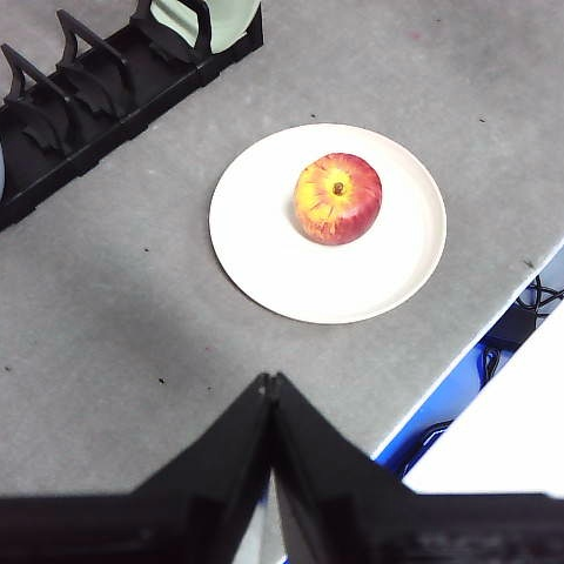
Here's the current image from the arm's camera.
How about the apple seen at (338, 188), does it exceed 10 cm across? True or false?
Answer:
false
